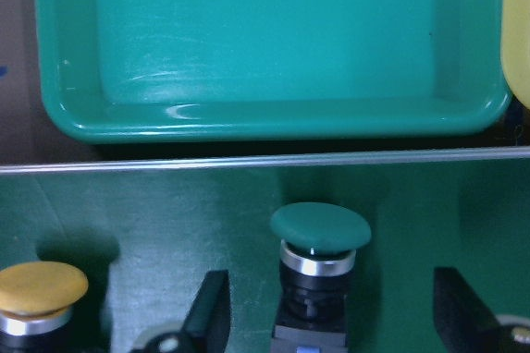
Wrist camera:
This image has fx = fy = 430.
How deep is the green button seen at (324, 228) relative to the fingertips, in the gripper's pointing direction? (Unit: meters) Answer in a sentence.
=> Only counting the approach direction, the green button seen at (324, 228) is forward of the fingertip plane by 0.020 m.
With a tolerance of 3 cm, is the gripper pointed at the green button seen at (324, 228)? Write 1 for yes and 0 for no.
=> 1
